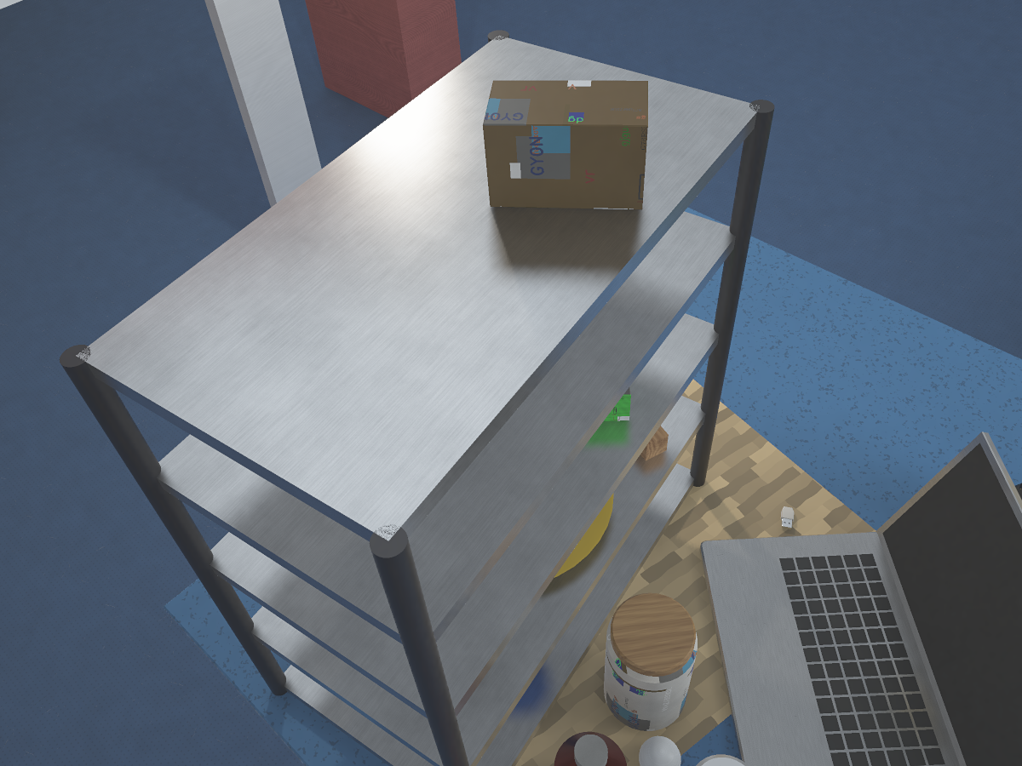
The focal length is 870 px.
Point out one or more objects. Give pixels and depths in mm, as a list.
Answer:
- jar (649, 661): 833 mm
- USB stick (787, 517): 1095 mm

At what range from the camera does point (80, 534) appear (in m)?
2.170

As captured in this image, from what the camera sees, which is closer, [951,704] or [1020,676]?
[1020,676]

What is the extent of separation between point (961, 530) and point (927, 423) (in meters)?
0.291

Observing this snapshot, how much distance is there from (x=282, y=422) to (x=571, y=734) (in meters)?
0.573

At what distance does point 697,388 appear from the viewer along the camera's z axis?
1256 mm

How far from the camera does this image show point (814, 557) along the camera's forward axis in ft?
3.446

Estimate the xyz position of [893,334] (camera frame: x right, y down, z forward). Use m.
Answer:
(0.571, -0.072, 1.305)

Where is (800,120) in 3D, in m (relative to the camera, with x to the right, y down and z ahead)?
(1.064, -0.964, 3.211)

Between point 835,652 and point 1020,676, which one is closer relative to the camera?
point 1020,676

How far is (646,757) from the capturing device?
2.899 ft

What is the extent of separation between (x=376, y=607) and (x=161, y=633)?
5.257 ft

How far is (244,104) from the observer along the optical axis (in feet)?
7.877

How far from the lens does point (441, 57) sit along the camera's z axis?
320.7 cm

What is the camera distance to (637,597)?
878 mm

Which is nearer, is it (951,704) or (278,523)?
(278,523)

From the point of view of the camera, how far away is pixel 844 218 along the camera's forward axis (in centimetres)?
282.2

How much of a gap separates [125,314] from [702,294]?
78.64 inches
